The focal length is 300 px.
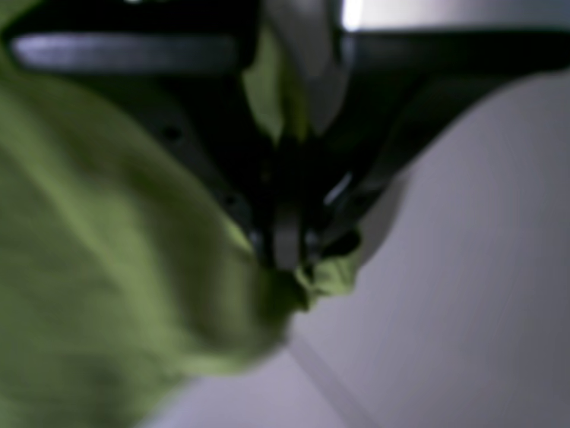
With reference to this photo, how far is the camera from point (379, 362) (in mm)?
124

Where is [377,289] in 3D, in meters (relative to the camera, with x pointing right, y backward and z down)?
(0.037, -0.120, 0.030)

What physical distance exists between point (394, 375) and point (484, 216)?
0.235ft

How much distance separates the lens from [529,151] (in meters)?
0.11

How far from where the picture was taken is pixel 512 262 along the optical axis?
118mm

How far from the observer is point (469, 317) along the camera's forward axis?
12.1cm

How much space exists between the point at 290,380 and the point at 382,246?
66 mm

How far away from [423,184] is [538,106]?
0.154ft

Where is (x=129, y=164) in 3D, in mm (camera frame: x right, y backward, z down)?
(-57, -115, -18)

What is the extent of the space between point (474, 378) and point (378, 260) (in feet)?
0.20

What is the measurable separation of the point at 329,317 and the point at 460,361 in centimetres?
5.4

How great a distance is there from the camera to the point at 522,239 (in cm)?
11.6

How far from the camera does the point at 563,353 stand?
12.2 cm

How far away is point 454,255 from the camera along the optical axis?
0.386 ft

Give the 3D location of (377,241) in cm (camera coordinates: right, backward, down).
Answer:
(3.6, -11.8, 1.1)

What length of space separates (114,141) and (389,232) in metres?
0.11

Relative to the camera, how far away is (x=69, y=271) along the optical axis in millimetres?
124

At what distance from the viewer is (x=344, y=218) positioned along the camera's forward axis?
87mm
